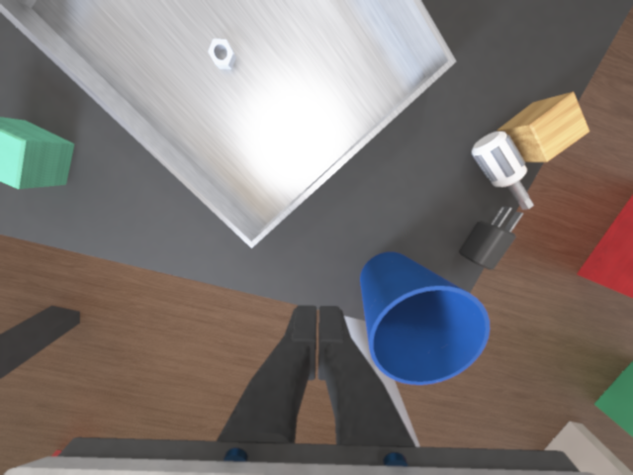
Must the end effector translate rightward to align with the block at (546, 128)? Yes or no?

Yes

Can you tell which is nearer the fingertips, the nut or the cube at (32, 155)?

The nut

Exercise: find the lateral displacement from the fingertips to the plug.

154 mm right

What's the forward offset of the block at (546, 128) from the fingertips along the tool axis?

106 mm

